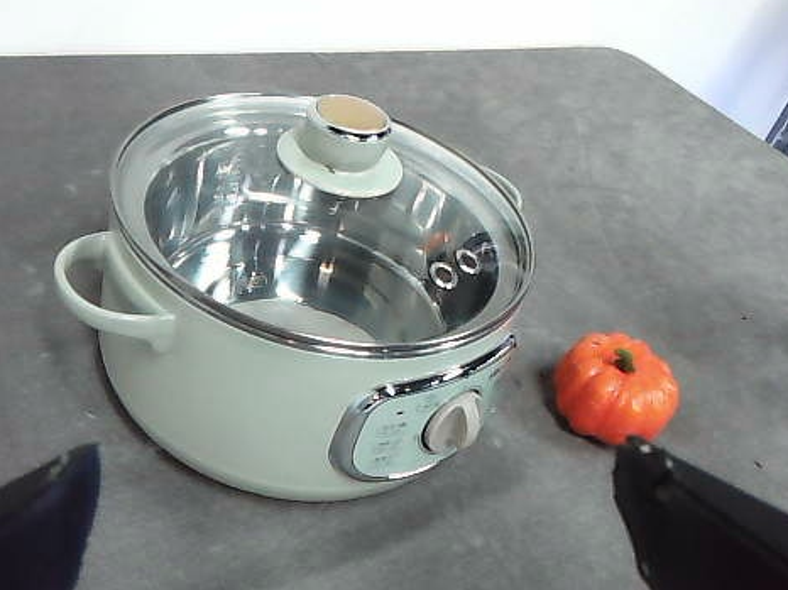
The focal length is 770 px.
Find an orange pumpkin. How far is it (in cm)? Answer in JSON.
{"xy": [616, 393], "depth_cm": 50.8}
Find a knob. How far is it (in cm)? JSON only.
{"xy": [452, 428], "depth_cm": 39.7}
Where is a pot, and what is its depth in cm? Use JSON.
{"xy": [317, 271], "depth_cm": 54.8}
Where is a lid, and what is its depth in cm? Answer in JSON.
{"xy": [342, 183], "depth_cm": 40.0}
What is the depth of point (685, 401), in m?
0.591
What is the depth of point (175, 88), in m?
0.789
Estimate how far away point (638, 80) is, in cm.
111.0
